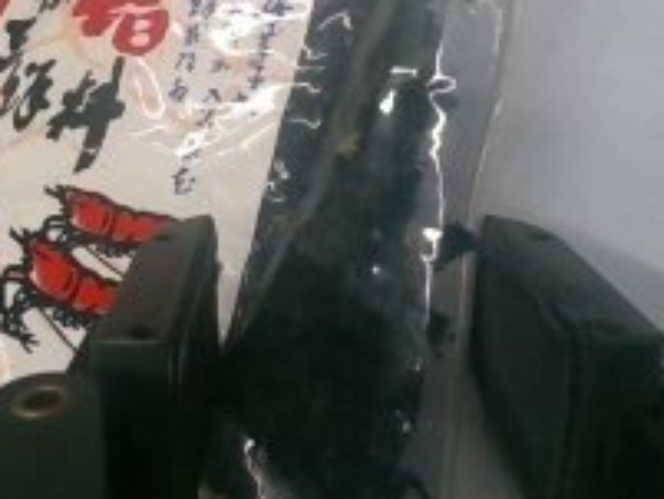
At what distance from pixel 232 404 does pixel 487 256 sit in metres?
0.036

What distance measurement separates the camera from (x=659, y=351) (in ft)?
0.222

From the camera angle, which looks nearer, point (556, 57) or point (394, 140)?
point (394, 140)

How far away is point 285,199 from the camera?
0.094 m

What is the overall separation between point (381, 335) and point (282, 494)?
0.069 feet

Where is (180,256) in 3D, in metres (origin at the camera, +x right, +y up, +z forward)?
(-0.018, -0.001, 0.084)

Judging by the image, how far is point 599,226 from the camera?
11.7 centimetres

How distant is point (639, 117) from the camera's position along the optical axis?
0.395 feet

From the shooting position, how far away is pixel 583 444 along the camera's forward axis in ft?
0.230

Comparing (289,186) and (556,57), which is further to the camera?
(556,57)

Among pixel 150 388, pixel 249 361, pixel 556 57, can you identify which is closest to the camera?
pixel 150 388

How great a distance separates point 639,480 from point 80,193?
0.083 m

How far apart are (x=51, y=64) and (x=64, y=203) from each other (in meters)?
0.037

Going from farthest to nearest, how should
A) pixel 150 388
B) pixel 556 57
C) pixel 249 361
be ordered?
pixel 556 57
pixel 249 361
pixel 150 388

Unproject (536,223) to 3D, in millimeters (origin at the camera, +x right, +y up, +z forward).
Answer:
(34, 4, 121)

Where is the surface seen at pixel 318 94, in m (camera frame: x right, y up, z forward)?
(-0.002, 0.021, 0.098)

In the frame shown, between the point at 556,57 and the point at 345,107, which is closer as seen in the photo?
the point at 345,107

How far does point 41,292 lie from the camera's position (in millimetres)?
101

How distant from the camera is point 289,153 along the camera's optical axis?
0.096 meters

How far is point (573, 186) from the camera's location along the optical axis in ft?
0.395

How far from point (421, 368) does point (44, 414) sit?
41mm

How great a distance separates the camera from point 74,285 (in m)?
0.099
